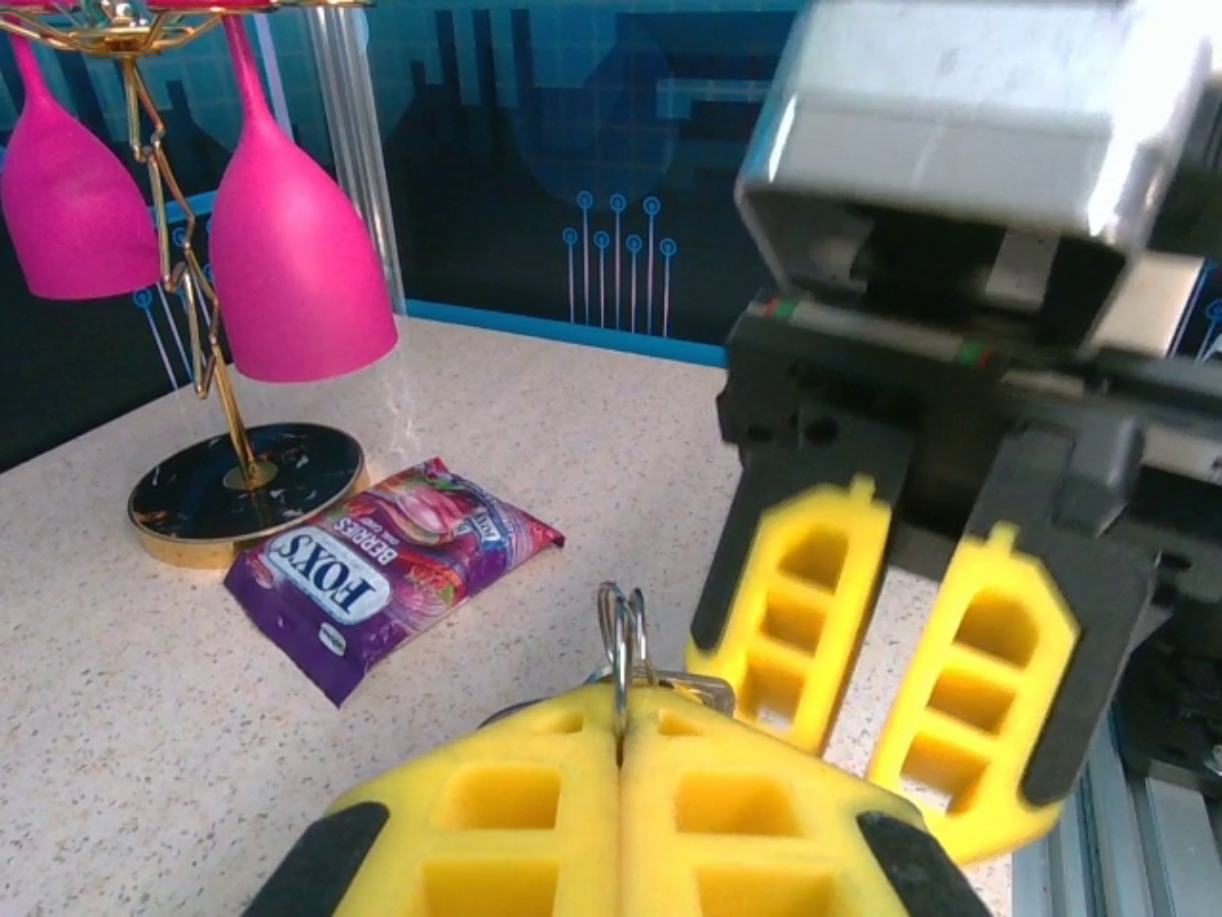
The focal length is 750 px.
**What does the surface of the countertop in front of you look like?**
It is pale and covered in small speckles.

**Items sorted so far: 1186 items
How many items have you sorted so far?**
1186 items

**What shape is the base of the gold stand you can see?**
Round, like a disc

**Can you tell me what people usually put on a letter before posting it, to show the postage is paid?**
A stamp

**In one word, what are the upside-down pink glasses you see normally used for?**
Drinking

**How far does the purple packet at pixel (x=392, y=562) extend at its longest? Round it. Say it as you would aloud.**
six inches

